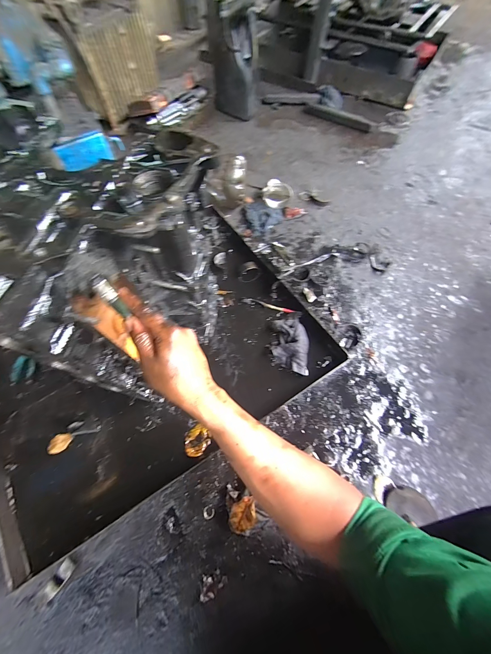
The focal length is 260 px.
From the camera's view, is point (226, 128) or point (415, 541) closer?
point (415, 541)

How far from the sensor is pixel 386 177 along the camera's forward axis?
110.2 cm

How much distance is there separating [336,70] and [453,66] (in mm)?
918

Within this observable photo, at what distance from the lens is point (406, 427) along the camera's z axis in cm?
63.3

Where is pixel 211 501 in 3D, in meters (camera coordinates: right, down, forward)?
(-0.074, 0.381, 0.575)

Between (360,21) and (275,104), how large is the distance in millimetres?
608

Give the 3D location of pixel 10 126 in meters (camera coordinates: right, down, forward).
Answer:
(-0.356, -0.304, 0.399)

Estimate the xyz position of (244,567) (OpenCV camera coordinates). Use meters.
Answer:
(-0.003, 0.484, 0.529)

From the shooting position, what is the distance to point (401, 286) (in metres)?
0.831

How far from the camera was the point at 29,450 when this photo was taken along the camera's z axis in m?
0.623

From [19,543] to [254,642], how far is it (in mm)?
501

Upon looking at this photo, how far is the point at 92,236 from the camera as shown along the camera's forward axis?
0.301 metres

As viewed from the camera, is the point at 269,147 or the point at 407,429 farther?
the point at 269,147

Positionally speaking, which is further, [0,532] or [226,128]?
[226,128]

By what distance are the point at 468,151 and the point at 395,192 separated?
0.452m

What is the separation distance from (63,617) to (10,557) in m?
0.152

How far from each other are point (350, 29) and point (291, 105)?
0.599 m

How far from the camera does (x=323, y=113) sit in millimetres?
1273

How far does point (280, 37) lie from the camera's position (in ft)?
5.578

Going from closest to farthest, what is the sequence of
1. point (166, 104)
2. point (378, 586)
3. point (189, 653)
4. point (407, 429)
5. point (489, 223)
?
1. point (378, 586)
2. point (189, 653)
3. point (407, 429)
4. point (489, 223)
5. point (166, 104)

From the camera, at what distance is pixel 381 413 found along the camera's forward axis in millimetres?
651

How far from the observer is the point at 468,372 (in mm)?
702

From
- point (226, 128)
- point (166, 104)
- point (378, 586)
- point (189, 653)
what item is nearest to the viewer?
point (378, 586)
